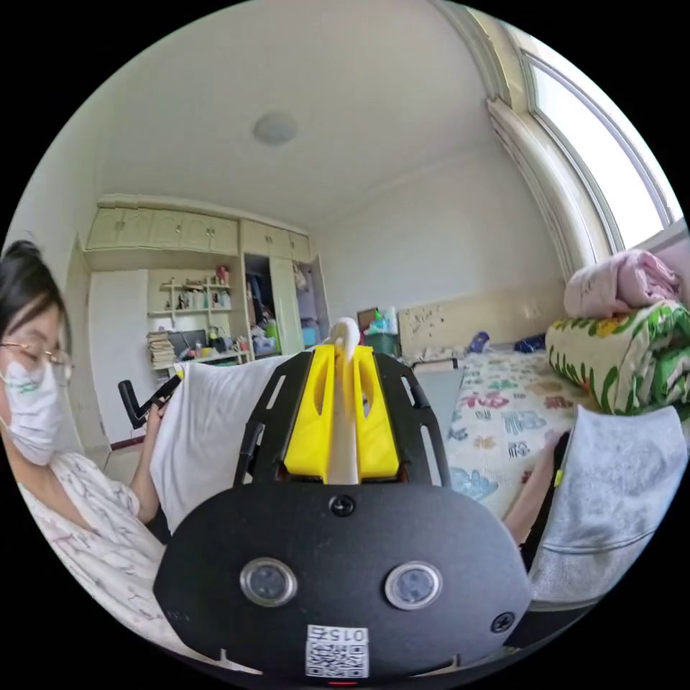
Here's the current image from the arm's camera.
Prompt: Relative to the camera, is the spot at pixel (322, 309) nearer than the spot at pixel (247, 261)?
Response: no

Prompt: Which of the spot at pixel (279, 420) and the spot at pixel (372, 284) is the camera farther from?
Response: spot at pixel (372, 284)

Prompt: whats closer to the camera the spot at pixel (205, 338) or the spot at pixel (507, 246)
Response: spot at pixel (507, 246)

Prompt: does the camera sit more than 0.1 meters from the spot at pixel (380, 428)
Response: no

